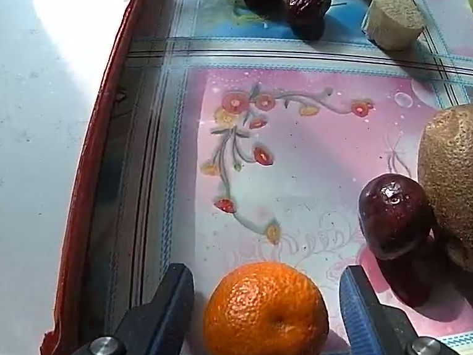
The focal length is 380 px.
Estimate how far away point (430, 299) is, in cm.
12.7
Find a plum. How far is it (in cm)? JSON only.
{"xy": [394, 207], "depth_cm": 11.8}
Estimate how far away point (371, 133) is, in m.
0.162
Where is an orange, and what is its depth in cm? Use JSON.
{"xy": [266, 311], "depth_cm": 9.2}
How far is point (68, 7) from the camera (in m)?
0.187
